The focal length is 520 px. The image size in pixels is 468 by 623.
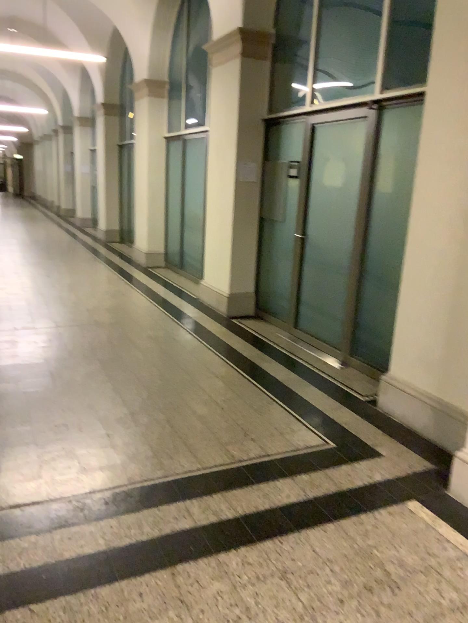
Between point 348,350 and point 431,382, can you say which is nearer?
point 431,382

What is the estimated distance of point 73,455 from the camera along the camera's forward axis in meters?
2.90

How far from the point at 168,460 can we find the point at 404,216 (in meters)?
2.44

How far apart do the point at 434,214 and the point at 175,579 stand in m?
2.45

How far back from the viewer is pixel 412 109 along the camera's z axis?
12.2 feet

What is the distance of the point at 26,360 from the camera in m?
4.30

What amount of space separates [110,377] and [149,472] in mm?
1443

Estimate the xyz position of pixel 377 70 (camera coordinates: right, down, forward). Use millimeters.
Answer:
(1064, -1724, 3836)

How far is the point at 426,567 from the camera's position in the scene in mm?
2145

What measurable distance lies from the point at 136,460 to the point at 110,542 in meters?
0.68

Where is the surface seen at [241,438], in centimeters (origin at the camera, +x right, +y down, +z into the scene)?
(5, 81, 317)

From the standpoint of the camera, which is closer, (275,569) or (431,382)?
(275,569)

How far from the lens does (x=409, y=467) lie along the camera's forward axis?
290cm

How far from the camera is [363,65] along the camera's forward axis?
13.6 feet

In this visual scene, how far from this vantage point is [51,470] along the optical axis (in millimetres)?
2748

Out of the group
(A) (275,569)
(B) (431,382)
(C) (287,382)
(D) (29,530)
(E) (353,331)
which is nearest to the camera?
(A) (275,569)

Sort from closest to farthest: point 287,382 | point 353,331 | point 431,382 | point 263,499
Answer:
point 263,499
point 431,382
point 287,382
point 353,331

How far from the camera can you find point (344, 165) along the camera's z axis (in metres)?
4.46

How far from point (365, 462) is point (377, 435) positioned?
38 centimetres

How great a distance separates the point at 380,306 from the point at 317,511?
84.5 inches

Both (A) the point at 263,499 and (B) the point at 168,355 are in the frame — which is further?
(B) the point at 168,355

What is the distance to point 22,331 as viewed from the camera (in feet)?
16.4

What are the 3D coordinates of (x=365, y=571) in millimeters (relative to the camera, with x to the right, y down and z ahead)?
(535, 1080, 2104)
